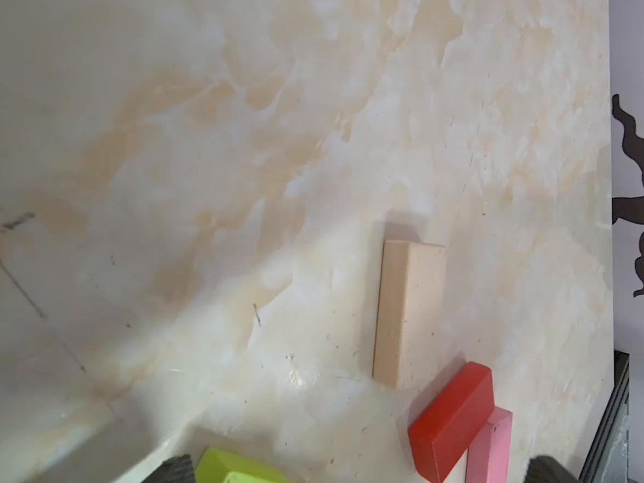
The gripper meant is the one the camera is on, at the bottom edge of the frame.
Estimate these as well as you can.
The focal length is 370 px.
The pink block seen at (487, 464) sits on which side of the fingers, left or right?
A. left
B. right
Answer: B
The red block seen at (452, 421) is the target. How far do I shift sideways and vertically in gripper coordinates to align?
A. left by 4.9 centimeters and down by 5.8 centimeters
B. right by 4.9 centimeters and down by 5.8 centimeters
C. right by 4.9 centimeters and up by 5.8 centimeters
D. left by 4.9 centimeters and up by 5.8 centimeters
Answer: B
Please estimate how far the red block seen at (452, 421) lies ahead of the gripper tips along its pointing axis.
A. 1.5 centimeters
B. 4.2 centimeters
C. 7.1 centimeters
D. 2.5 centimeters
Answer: C
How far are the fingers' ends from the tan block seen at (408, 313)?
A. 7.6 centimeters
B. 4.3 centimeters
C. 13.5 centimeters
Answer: A
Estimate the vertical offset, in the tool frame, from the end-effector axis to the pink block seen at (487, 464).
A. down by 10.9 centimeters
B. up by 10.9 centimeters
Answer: A
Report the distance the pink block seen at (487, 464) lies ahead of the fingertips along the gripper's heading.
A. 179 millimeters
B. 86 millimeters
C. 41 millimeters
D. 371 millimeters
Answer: B
